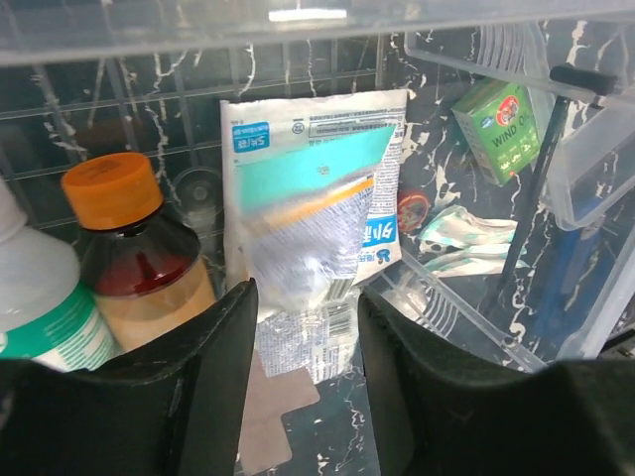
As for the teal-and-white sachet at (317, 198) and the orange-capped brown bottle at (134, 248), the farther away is the teal-and-white sachet.
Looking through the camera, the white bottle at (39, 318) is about 0.128 meters away.
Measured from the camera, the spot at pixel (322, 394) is 0.297 meters away.
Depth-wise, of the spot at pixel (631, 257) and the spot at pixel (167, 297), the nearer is the spot at pixel (631, 257).
